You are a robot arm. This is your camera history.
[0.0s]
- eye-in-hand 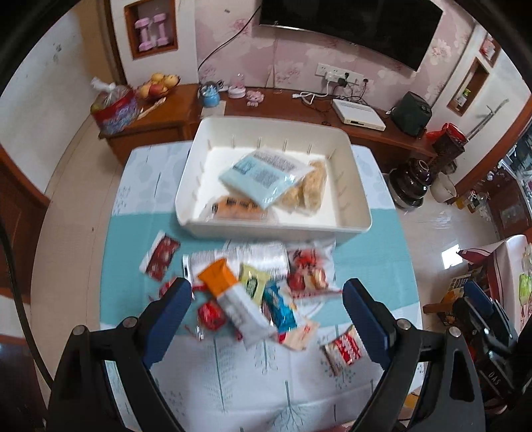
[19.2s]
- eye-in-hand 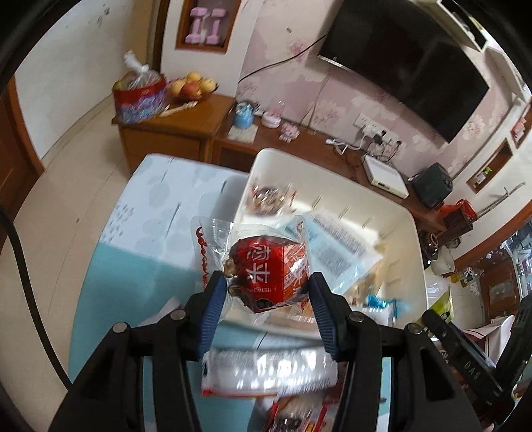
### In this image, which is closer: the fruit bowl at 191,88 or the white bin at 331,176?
The white bin

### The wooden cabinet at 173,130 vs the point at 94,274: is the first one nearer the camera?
Nope

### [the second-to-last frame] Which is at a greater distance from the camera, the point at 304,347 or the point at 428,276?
The point at 428,276

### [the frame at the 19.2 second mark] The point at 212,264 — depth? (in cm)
13.0 centimetres

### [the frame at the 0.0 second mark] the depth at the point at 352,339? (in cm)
29.1 centimetres

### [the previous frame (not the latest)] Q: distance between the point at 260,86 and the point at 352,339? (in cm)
139.6 centimetres

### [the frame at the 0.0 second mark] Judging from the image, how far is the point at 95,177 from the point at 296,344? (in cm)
171.9 centimetres

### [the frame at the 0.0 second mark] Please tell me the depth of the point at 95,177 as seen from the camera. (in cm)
115.3 centimetres

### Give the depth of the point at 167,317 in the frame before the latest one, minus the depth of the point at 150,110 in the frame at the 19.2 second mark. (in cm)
-55.7 centimetres

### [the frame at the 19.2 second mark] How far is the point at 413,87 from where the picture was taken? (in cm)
71.4 centimetres

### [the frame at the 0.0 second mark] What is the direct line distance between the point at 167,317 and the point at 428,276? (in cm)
162.8 centimetres

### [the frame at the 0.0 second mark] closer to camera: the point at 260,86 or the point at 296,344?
The point at 296,344

